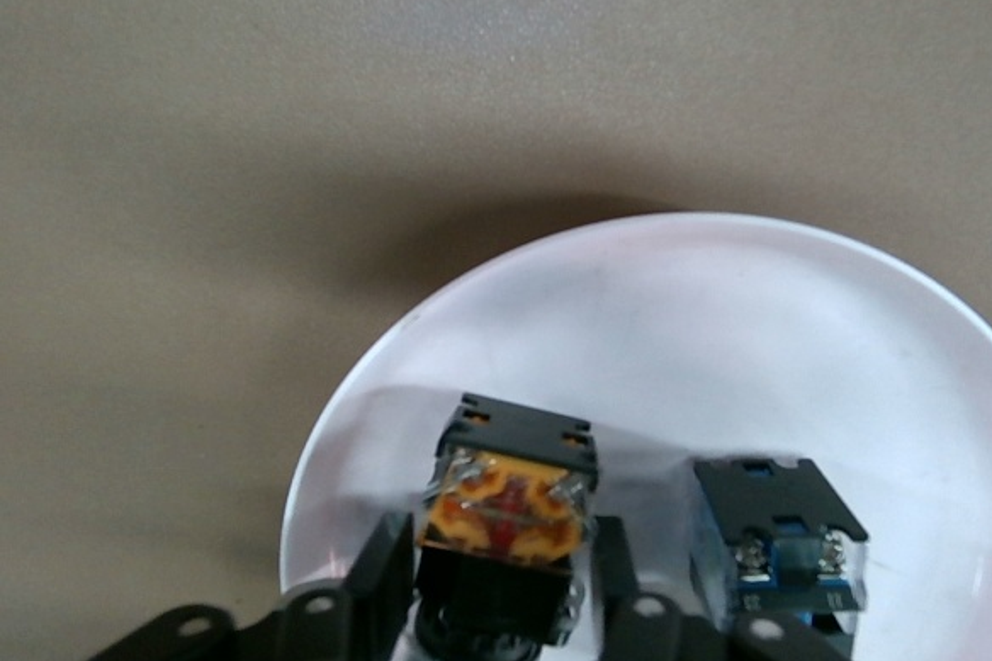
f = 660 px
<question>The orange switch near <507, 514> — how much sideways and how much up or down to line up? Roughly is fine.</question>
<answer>Right 0 cm, up 2 cm</answer>
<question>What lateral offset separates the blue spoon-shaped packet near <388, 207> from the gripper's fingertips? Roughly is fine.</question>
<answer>I don't see a blue spoon-shaped packet.</answer>
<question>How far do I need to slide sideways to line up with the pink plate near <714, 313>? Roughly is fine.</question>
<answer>Right 5 cm</answer>
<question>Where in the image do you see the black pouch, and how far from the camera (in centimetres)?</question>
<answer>There isn't a black pouch in this view.</answer>
